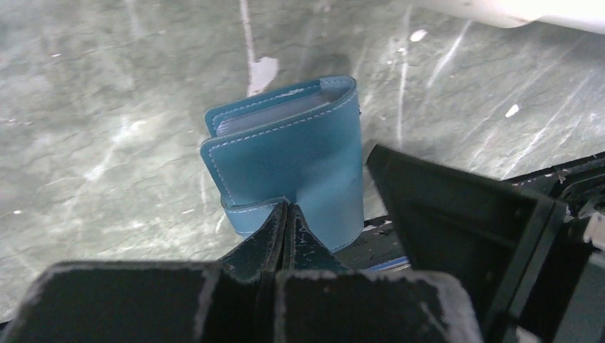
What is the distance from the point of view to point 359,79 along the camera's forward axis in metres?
0.159

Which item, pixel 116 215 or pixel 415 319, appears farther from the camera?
pixel 116 215

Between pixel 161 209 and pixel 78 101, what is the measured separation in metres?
0.070

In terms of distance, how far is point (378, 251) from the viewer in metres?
0.270

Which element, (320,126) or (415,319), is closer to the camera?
(415,319)

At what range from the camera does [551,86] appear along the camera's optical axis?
0.679ft

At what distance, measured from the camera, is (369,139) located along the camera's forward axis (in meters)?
0.187

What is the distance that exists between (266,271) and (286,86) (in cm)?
9.0

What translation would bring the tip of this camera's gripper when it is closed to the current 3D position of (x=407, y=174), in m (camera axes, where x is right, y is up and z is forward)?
(0.060, 0.017, 0.007)

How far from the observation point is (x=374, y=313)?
0.031 meters

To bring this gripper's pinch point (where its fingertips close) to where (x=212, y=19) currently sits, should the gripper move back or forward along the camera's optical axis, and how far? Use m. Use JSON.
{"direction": "back", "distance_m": 0.027}

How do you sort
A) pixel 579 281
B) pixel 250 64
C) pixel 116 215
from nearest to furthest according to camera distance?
pixel 579 281
pixel 250 64
pixel 116 215

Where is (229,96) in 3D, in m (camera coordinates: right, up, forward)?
(-0.034, 0.036, 0.144)

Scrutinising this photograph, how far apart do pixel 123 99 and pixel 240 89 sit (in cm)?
5.0

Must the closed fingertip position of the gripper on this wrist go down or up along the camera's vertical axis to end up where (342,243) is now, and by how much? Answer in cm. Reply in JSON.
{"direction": "down", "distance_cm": 2.5}

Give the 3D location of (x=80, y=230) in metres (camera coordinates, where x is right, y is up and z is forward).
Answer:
(-0.120, -0.031, 0.166)

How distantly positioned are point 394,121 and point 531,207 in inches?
3.34

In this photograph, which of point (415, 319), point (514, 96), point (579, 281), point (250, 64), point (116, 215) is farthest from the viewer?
point (514, 96)

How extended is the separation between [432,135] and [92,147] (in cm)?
19.2

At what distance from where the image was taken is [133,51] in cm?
12.1

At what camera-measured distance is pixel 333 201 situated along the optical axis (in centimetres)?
16.4

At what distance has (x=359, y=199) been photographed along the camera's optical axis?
17.7 centimetres

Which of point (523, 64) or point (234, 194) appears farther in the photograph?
point (523, 64)

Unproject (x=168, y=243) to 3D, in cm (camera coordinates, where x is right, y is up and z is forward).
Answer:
(-8.3, -4.3, 19.1)

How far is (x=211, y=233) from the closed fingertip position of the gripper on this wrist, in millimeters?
73

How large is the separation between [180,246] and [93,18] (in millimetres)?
134

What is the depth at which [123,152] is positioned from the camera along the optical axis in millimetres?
145
